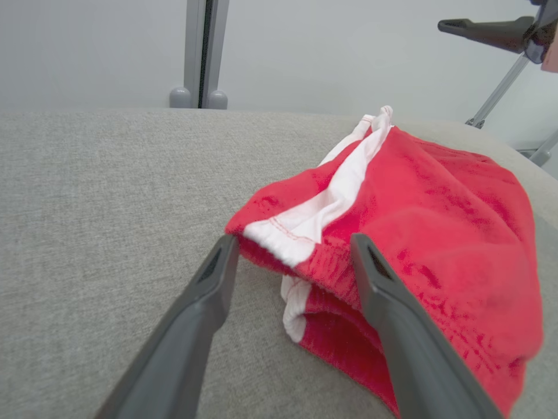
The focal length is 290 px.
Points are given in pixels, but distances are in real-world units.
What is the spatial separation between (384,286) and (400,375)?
0.073ft

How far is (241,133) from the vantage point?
0.26 metres

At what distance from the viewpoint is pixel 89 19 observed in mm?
433

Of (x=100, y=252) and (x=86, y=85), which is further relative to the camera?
(x=86, y=85)

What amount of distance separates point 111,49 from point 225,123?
33.5 centimetres

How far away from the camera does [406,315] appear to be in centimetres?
6.7

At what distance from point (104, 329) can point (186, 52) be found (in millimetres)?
524

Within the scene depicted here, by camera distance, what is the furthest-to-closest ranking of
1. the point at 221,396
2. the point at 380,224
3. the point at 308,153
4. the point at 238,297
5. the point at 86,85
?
the point at 86,85 > the point at 308,153 > the point at 380,224 > the point at 238,297 > the point at 221,396

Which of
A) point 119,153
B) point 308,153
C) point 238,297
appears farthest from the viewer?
point 308,153

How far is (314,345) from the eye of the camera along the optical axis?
123mm

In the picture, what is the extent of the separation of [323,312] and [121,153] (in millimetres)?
163

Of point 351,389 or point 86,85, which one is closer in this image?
point 351,389

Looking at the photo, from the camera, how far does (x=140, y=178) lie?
181 mm

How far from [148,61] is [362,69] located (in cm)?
46.4

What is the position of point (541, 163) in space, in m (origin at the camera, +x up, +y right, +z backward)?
(0.173, 0.967, -0.969)

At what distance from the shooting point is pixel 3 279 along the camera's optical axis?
117 millimetres

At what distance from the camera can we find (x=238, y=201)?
0.18 m

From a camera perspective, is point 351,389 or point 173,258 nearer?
point 351,389

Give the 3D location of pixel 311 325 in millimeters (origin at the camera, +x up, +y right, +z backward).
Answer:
(-53, 15, -128)

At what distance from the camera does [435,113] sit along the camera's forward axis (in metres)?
0.92

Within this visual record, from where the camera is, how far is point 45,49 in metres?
0.43

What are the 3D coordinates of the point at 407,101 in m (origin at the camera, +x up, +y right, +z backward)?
(0.318, 0.377, -0.825)

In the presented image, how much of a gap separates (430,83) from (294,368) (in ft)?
3.02
